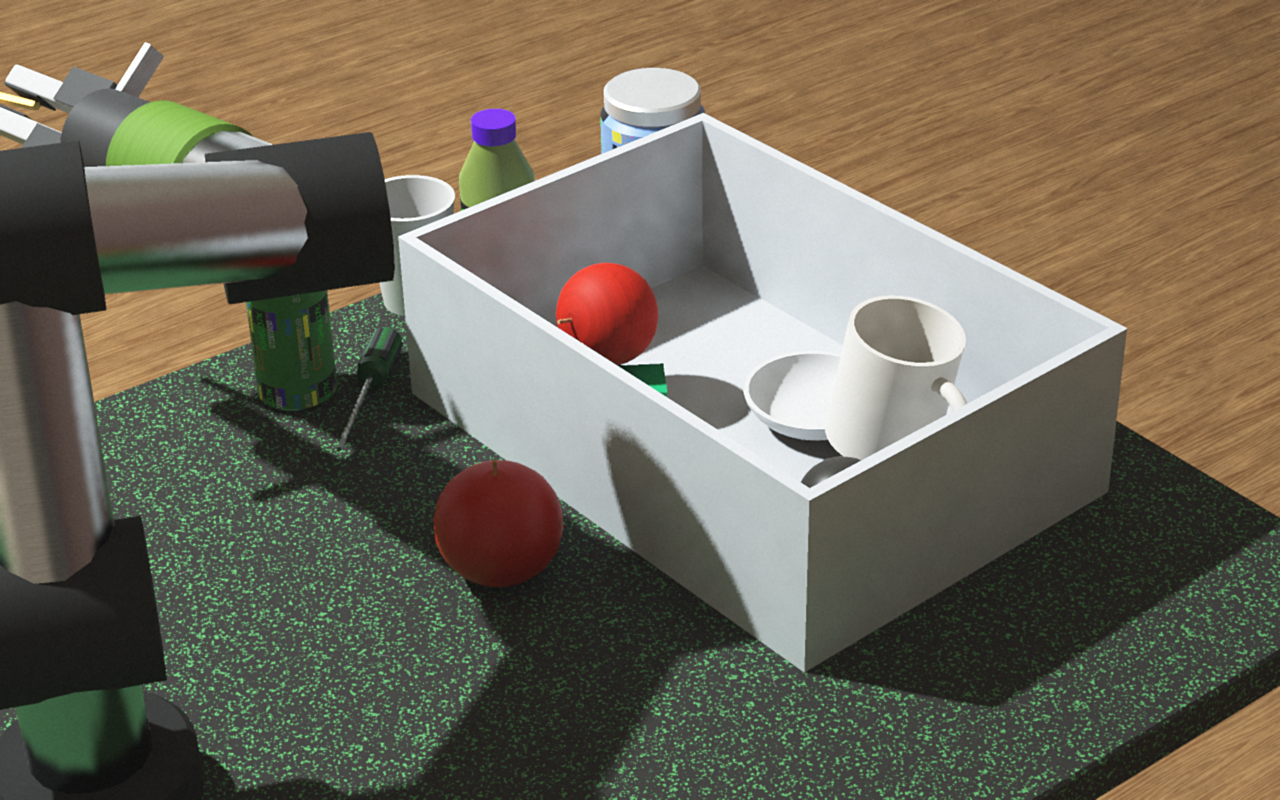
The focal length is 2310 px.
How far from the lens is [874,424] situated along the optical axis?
4.602ft

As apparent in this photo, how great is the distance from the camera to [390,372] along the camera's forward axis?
154.9cm

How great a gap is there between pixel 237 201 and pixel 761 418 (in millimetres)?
416

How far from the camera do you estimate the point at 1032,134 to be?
3.66 metres

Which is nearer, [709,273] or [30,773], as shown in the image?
[30,773]

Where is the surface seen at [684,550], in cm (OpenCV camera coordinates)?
(2.6, 8.8, 135.1)

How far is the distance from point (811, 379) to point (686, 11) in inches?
103.45

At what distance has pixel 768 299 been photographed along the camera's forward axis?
162.4cm

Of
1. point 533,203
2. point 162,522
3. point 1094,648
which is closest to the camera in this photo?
point 1094,648

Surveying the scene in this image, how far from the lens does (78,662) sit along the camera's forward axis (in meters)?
1.12

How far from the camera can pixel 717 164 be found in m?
1.61

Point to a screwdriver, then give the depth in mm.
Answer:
(374, 367), 1537 mm

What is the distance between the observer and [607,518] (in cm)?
140.6

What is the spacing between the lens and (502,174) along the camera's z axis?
1.56 m

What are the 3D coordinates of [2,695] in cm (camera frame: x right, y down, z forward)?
(-31.0, 14.4, 112.3)

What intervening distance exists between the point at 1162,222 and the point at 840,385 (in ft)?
6.96

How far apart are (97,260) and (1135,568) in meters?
0.64

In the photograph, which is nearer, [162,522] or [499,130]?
[162,522]
